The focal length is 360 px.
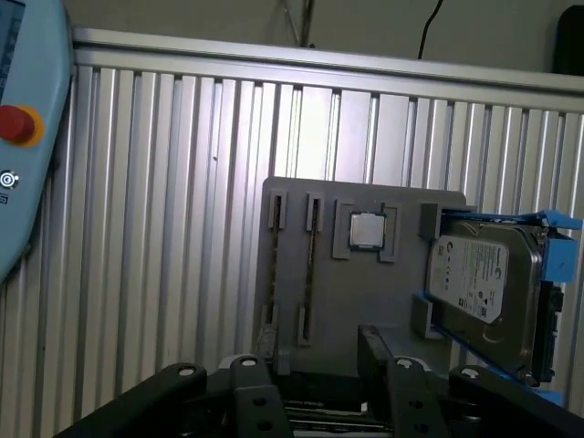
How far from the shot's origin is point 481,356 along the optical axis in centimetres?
26.5

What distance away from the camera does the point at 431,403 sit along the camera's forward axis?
0.286 feet

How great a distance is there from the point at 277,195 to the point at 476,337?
0.20 m

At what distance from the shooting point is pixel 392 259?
354 millimetres

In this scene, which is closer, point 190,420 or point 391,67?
point 190,420

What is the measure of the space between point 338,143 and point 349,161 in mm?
21

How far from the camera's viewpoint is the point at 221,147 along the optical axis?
0.36 metres

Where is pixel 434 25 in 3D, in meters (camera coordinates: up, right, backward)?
(0.625, 0.448, -1.125)

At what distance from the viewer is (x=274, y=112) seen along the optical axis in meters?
0.36

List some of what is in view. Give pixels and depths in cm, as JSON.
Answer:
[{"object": "ram", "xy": [309, 268], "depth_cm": 35.6}, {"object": "grey holder", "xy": [365, 291], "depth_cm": 36.4}, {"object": "teach pendant", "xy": [28, 136], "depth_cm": 31.5}, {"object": "hard drive", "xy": [478, 284], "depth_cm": 27.4}, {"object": "processor chip", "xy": [367, 230], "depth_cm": 34.9}]

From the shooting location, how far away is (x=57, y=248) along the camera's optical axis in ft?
1.18

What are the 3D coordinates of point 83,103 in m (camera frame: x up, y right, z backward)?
(0.118, -0.206, -0.352)

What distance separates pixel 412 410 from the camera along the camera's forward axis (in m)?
0.09

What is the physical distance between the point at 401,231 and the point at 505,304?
132 mm

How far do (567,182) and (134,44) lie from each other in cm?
46.2

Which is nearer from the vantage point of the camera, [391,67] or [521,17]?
[391,67]

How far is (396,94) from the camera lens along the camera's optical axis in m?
0.36

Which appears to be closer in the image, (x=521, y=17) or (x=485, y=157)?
(x=485, y=157)
